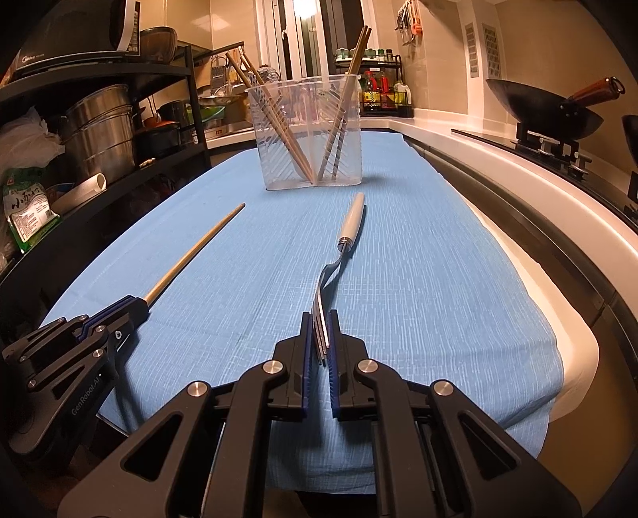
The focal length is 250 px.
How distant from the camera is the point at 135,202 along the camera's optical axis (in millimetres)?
666

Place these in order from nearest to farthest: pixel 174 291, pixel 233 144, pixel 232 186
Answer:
pixel 174 291 → pixel 232 186 → pixel 233 144

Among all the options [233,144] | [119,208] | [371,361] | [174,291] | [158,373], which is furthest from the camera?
[233,144]

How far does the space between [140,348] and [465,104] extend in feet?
4.476

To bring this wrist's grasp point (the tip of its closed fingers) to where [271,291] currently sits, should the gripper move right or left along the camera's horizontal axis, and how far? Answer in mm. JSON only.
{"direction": "left", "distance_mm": 32}

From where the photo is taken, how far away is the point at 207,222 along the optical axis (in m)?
0.272

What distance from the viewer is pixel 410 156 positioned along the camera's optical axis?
45.1cm

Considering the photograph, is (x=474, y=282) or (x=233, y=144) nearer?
(x=474, y=282)

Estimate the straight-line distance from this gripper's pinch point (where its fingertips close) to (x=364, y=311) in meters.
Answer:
0.028

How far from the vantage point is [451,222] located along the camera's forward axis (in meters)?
0.213

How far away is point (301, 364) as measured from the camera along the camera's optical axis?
0.082 metres

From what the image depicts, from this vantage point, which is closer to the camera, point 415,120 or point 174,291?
point 174,291

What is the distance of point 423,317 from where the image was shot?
0.416 feet

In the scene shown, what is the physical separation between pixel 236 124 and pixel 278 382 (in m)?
1.679

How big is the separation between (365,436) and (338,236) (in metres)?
0.159

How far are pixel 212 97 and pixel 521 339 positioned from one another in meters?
1.554

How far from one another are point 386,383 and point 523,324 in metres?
0.108

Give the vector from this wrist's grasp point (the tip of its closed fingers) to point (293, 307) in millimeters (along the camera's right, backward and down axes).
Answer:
(-16, -16, -8)

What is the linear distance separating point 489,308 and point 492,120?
112.3cm

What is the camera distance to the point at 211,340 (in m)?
0.128

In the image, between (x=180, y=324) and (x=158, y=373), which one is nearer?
(x=158, y=373)

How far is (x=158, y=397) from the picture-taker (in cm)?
9.5

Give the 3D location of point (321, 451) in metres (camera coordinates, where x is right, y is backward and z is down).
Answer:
(0.001, -0.078, 0.078)

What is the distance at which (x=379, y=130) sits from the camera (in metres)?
0.888

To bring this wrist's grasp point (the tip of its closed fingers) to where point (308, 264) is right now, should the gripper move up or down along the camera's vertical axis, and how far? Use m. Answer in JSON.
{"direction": "up", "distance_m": 0.034}

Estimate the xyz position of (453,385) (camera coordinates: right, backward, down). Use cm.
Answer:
(4.4, -6.3, 4.0)

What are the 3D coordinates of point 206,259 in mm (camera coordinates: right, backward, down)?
(-100, -202, -1)
